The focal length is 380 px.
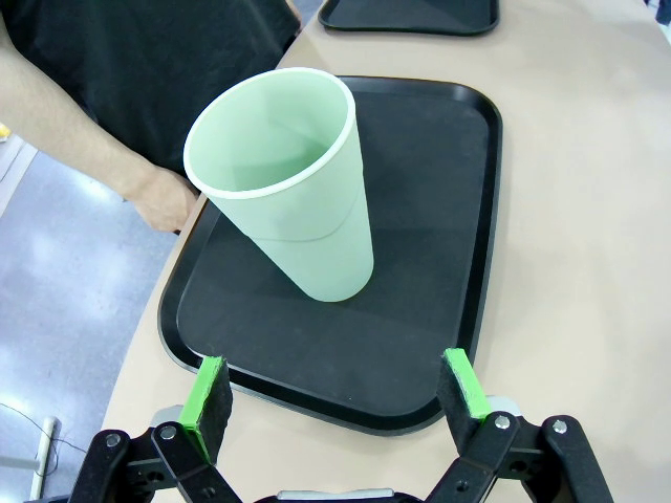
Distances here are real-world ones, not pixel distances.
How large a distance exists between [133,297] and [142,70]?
51.75 inches

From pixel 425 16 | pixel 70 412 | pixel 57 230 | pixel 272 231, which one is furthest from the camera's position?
pixel 57 230

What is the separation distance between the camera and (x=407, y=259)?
298mm

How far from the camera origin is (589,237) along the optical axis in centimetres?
27.1

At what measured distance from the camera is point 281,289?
31.0 cm

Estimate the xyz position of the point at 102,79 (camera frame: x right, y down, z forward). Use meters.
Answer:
(-0.261, -0.201, 0.337)

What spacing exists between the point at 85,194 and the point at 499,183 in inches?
88.75

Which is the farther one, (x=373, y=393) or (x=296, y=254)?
(x=373, y=393)

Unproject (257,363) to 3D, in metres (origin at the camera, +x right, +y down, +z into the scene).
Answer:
(-0.061, 0.082, 0.286)

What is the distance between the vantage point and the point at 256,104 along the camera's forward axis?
19.4 centimetres

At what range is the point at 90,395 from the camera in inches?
50.42

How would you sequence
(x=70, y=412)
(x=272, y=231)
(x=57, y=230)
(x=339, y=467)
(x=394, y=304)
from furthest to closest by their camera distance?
1. (x=57, y=230)
2. (x=70, y=412)
3. (x=394, y=304)
4. (x=339, y=467)
5. (x=272, y=231)

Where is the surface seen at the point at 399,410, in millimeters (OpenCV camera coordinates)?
(45, 106, 248)

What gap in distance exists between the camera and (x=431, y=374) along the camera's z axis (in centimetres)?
25.4

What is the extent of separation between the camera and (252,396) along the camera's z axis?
0.914 ft

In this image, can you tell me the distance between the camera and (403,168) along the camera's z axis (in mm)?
338

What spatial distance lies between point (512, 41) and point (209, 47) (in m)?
0.384

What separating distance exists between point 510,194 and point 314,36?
1.208 feet

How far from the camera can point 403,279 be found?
0.291m

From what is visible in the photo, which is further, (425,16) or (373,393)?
(425,16)

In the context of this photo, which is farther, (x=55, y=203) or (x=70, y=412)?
(x=55, y=203)

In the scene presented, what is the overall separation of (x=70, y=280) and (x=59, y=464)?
35.77 inches

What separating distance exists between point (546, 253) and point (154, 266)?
153.3 centimetres
